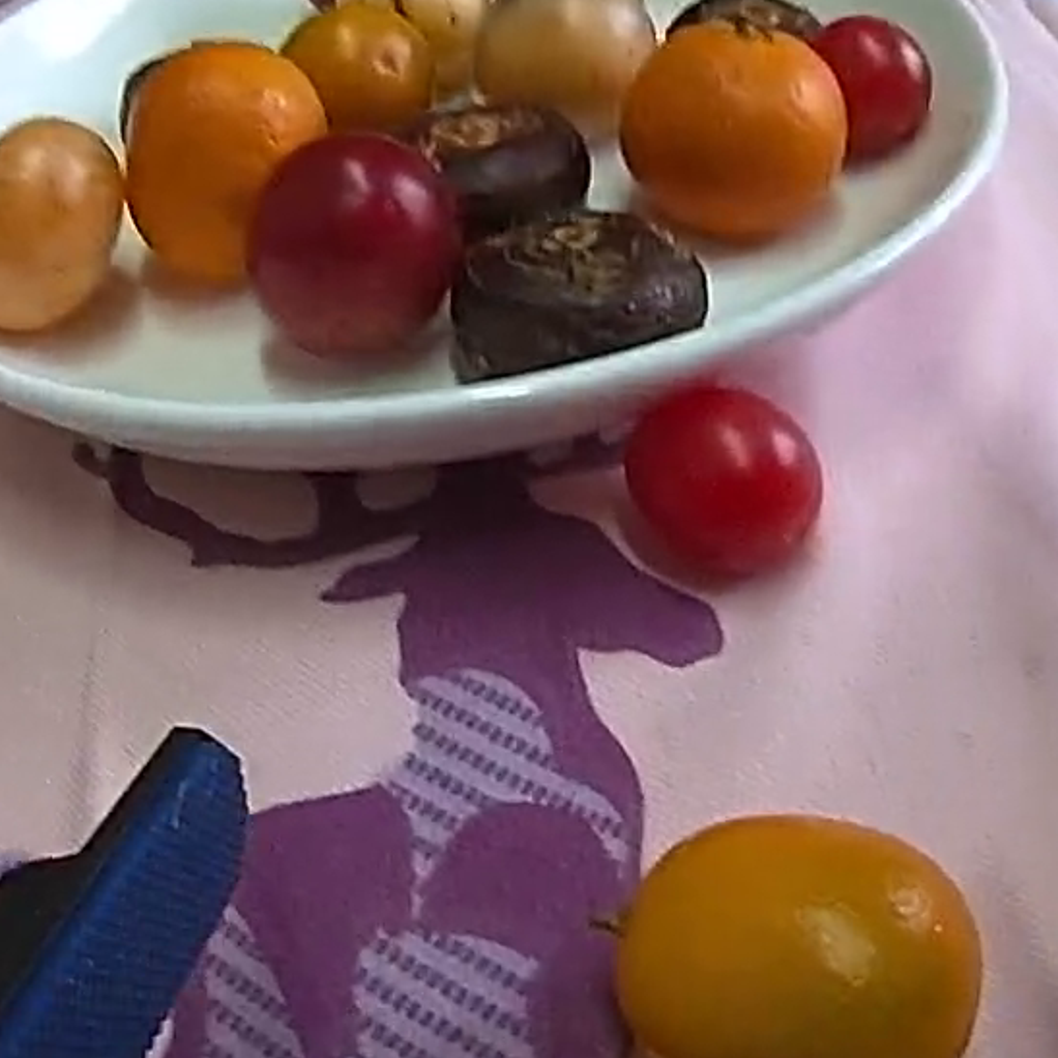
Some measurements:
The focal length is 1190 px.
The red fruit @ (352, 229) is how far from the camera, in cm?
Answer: about 18.8 centimeters
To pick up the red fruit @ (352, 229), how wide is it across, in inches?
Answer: about 1.4 inches
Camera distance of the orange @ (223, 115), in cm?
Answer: about 20.3 centimeters
